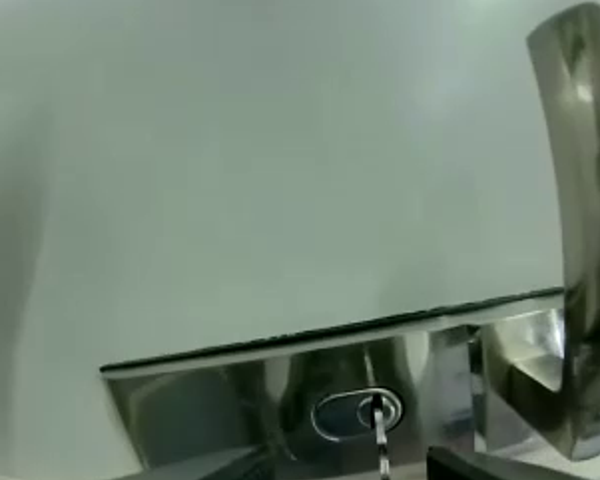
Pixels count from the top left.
sensor-to-door lock at (357, 411) distance (metres): 0.114
depth of the key at (383, 455) (metres): 0.111
camera range to the point at (126, 238) (metres): 0.145
the point at (258, 34) camera depth (metres): 0.141
Euclidean distance the key at (383, 455) to the point at (543, 180) (metres): 0.152
measured depth of the point at (423, 447) (metres): 0.109
